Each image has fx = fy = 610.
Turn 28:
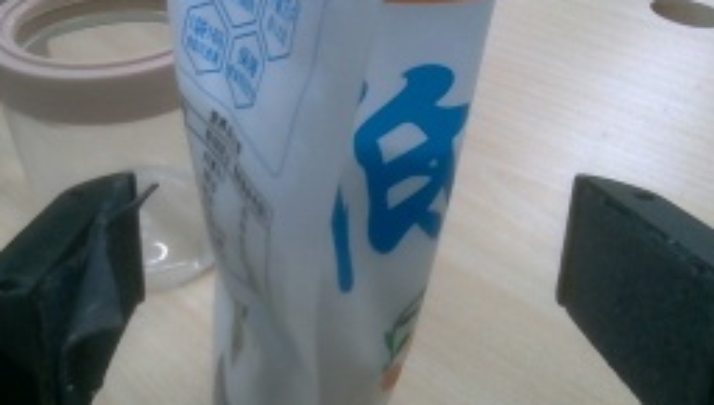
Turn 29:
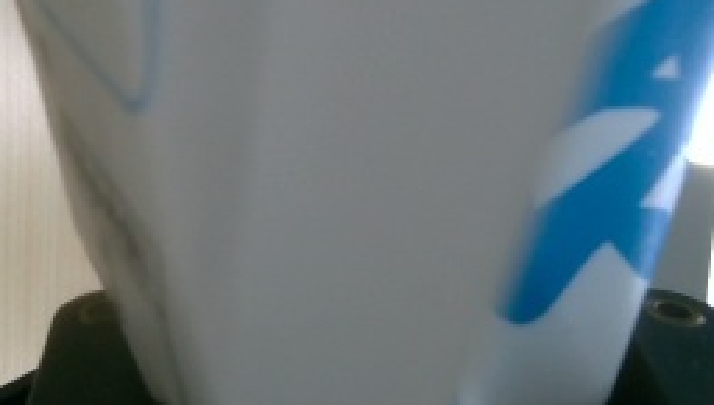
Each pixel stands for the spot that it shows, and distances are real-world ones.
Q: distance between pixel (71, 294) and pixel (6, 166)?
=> roughly 0.11 metres
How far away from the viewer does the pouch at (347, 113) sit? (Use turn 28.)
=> roughly 0.08 metres
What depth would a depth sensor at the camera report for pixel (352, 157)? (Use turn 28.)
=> roughly 0.10 metres
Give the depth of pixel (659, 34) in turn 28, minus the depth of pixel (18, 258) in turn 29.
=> 0.14 metres
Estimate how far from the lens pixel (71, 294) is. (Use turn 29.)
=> roughly 0.33 metres
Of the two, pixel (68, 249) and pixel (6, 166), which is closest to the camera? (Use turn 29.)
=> pixel (6, 166)
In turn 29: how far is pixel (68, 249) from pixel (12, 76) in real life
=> roughly 0.11 metres
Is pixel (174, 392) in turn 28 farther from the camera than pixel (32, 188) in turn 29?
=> no
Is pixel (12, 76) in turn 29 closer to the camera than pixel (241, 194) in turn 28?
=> no
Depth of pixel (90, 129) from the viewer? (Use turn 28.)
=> roughly 0.17 metres
